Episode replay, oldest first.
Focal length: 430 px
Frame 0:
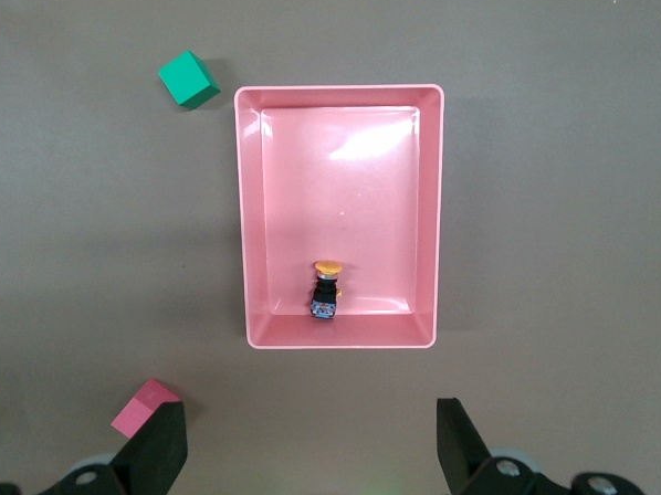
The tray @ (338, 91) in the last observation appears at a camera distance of 50.1 centimetres.
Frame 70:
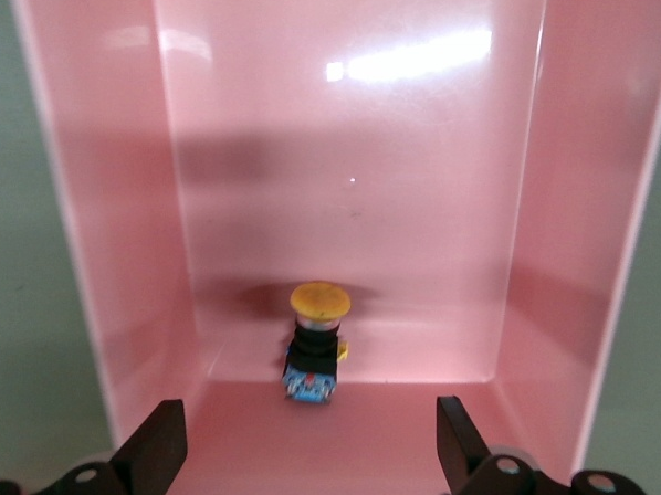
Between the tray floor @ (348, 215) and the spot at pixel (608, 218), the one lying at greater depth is the tray floor @ (348, 215).
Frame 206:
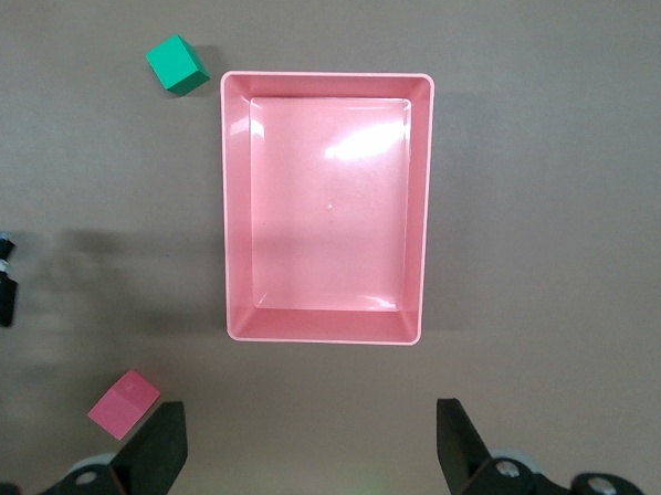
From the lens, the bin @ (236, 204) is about 54.8 centimetres away.
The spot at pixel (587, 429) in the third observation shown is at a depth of 64.3 centimetres.
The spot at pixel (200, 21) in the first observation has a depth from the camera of 56.9 centimetres.
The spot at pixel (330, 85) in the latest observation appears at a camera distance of 52.2 centimetres.
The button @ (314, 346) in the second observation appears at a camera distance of 28.2 centimetres.
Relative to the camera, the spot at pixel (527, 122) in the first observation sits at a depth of 57.8 centimetres.
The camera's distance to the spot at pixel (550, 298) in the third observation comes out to 61.0 centimetres.
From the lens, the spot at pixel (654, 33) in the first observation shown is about 55.0 centimetres away.
